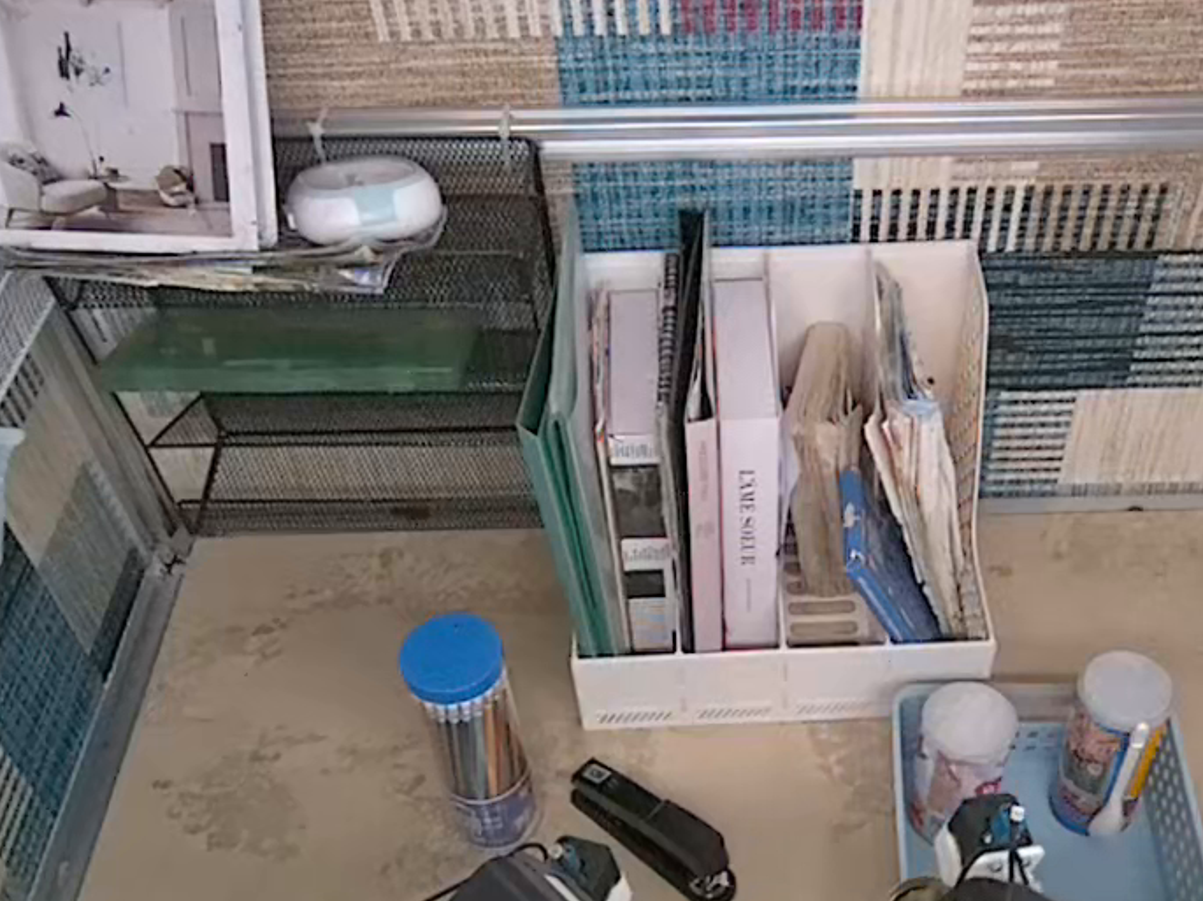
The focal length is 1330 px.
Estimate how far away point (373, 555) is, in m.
1.207
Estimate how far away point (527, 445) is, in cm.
85.3
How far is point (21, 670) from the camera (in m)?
1.048
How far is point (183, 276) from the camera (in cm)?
81.4
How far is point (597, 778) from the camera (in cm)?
100.7
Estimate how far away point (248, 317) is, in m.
1.090
